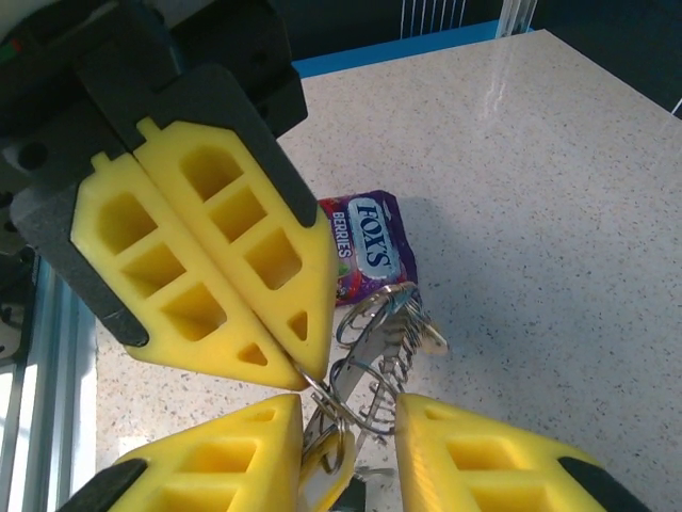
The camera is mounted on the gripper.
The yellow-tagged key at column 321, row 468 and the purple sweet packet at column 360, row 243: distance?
28.0 centimetres

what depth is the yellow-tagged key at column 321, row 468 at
9.7 centimetres

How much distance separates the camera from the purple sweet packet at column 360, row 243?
36.9 centimetres

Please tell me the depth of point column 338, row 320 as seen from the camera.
35.3 centimetres

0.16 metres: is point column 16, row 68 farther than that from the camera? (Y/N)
N

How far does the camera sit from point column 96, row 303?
8.3 centimetres

